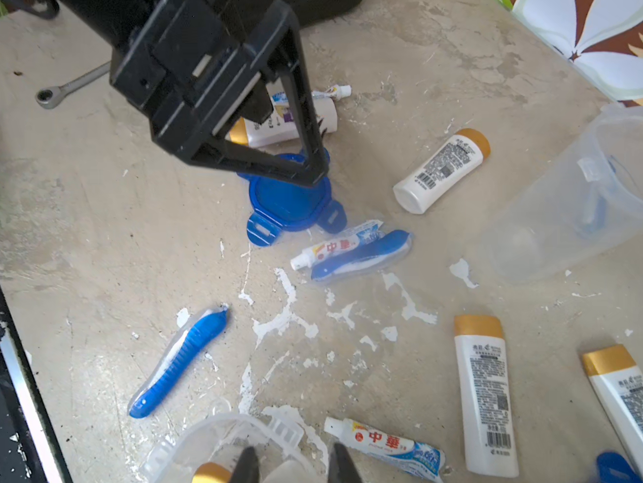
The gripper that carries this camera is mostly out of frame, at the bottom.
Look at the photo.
Query: Work out how far left or right the toothpaste tube at (415, 458) is from the claw.
Result: Maybe 97 mm to the right.
Query: How far is the toothpaste tube at (415, 458) from me, looking through this camera?
Result: I'd say 261 mm.
